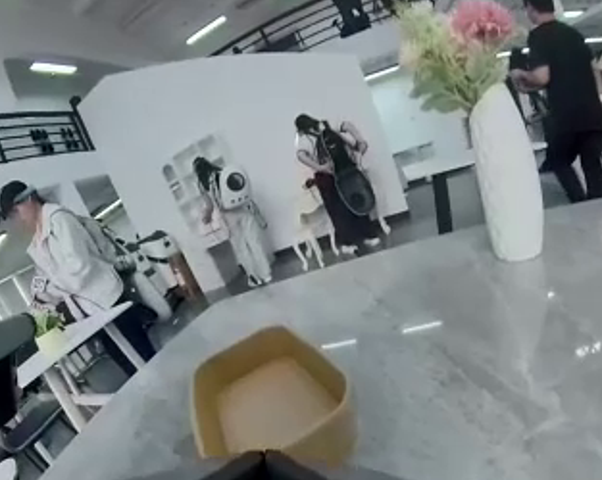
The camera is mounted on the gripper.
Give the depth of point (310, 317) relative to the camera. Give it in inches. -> About 15.2 inches.
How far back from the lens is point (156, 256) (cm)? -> About 361.6 centimeters.
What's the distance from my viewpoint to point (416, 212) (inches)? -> About 145.6 inches.
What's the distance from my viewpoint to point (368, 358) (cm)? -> About 26.2 centimeters.
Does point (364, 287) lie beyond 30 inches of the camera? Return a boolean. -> False
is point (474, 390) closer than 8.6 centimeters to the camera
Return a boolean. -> False
